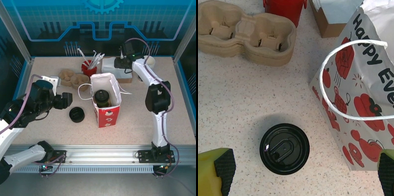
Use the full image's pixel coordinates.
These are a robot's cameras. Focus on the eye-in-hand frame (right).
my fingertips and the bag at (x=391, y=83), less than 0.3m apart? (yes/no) yes
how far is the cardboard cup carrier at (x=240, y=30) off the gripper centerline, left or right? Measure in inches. left: 5.2in
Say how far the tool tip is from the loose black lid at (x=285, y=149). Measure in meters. approx. 0.279m
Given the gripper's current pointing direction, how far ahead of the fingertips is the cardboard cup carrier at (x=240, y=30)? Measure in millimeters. approx. 329mm
